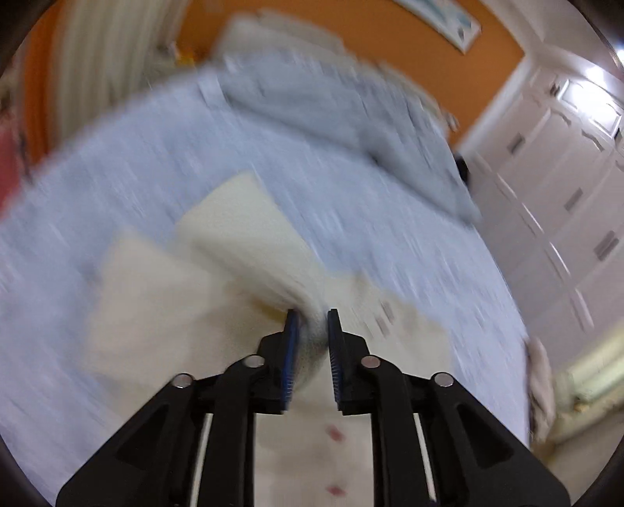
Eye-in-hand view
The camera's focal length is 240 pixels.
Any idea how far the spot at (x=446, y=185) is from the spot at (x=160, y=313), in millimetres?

~1336 millimetres.

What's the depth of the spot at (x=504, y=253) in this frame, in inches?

~58.8 inches.

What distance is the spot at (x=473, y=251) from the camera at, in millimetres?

~912 millimetres.

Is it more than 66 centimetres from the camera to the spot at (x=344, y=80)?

Yes.

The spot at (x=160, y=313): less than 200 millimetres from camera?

No.

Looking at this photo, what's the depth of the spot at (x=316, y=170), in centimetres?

~66.0 centimetres.

